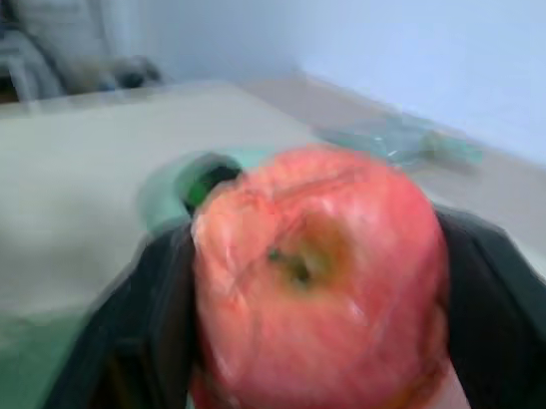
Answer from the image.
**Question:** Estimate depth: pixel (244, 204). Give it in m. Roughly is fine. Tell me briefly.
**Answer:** From where the picture was taken, pixel (244, 204) is about 0.08 m away.

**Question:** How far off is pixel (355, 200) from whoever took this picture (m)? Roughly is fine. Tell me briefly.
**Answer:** Looking through the camera, pixel (355, 200) is about 0.07 m away.

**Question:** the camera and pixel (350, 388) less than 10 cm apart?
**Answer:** Yep

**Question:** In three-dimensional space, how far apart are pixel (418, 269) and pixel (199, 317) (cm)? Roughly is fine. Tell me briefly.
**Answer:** Between pixel (418, 269) and pixel (199, 317), the distance is 4 cm.

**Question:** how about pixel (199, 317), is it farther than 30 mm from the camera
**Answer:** Yep

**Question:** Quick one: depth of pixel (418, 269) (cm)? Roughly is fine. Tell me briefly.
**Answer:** The camera sees pixel (418, 269) at a depth of 7 cm.

